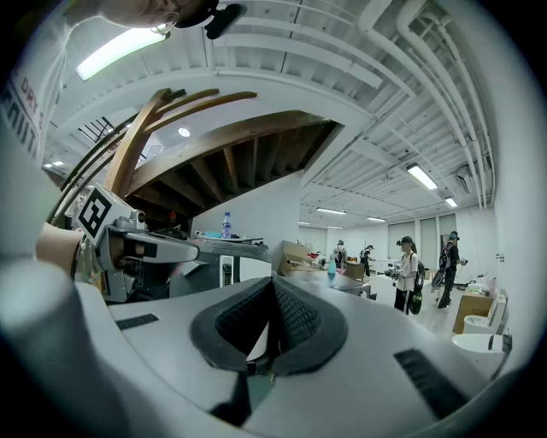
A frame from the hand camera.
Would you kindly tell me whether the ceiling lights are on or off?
The ceiling lights are on.
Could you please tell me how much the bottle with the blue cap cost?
I can't tell from the photo.
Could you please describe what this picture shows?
A fisheye view past a gripper shows a large white-walled room with a wooden staircase overhead on the left, exposed pipes on the ceiling, and several people standing among tables and boxes on the right.
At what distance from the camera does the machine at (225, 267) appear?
Close to 69 centimeters.
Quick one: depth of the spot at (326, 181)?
It's roughly 299 centimeters from the lens.
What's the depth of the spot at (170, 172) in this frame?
The camera is 78 centimeters from the spot at (170, 172).
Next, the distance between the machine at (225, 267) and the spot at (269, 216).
About 154 centimeters.
